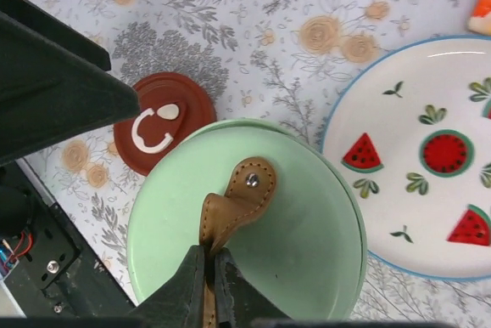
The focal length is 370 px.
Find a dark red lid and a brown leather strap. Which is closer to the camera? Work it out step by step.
Dark red lid: at (175, 102), depth ≈ 38.3 cm
Brown leather strap: at (232, 210), depth ≈ 13.4 cm
Depths: 13.4 < 38.3
Closer: brown leather strap
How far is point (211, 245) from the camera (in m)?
0.137
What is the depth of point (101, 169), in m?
0.428
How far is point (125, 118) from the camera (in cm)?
16.8
